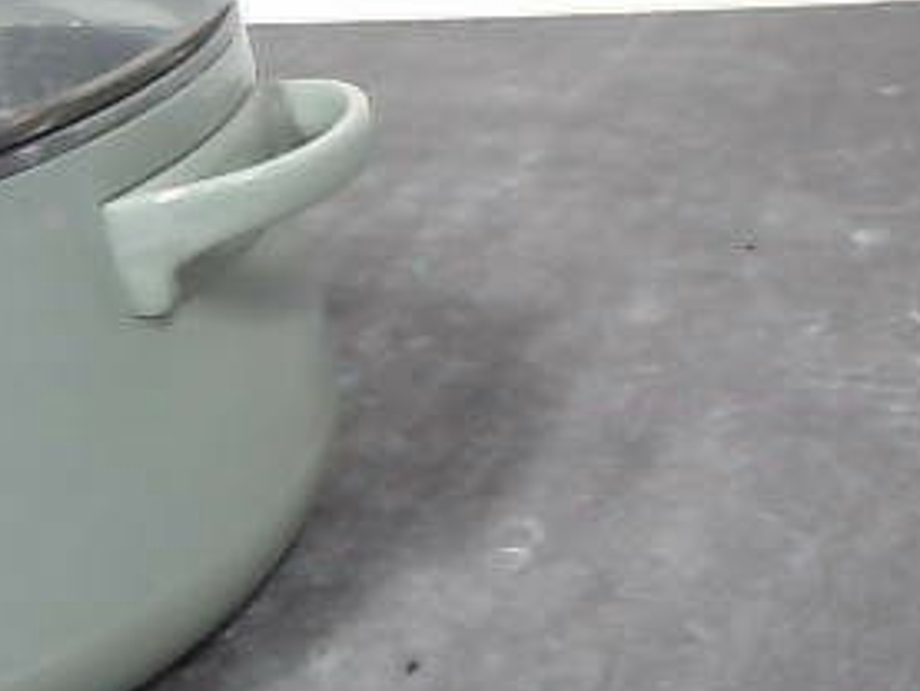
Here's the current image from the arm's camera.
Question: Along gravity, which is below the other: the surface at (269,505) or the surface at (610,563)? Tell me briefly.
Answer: It's the surface at (610,563).

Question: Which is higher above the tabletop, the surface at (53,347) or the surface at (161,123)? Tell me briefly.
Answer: The surface at (161,123) is higher.

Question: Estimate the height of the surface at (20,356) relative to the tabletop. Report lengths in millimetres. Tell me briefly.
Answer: It's 101 millimetres up.

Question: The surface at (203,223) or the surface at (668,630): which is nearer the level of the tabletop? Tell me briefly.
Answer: The surface at (668,630) is lower.

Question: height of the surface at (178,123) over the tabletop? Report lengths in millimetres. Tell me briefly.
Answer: Its height is 126 millimetres.

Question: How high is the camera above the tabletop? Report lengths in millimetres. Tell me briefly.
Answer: The camera is at 219 millimetres.

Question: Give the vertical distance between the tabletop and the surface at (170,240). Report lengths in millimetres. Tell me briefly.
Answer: Its height is 113 millimetres.

